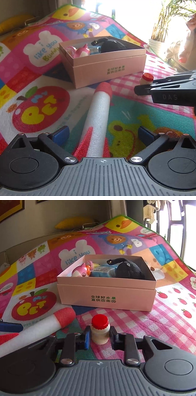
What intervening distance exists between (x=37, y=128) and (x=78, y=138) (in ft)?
0.228

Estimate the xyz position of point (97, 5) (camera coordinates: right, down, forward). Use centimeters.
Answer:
(-3.6, -251.3, 230.7)

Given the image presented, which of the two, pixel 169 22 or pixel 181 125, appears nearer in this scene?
pixel 181 125

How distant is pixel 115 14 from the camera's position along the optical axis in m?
2.117

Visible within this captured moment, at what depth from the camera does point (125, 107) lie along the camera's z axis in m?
0.190

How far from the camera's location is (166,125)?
6.00 inches

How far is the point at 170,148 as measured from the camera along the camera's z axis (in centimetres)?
7.7

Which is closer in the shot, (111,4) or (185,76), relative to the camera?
(185,76)

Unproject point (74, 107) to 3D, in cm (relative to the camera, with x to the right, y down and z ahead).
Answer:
(-4.1, 1.6, 19.2)

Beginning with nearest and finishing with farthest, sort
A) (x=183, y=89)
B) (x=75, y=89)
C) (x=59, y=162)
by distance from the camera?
(x=59, y=162)
(x=183, y=89)
(x=75, y=89)

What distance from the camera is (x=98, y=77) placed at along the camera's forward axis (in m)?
0.239

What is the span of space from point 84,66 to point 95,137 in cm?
14.2

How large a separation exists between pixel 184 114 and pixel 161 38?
63.57 inches

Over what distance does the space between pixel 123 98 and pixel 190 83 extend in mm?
129

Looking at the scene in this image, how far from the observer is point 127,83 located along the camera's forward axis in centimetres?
24.3

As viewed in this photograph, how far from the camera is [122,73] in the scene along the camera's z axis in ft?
0.861

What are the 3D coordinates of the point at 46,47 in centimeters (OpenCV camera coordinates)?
(-18.7, -18.2, 35.0)

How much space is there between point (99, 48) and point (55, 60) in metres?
0.157

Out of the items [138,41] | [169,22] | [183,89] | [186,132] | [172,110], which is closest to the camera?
[183,89]

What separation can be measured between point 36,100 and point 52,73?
115 millimetres

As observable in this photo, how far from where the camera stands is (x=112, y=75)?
0.253 metres

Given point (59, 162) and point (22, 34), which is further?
point (22, 34)

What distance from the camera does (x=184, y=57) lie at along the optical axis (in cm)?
59.0
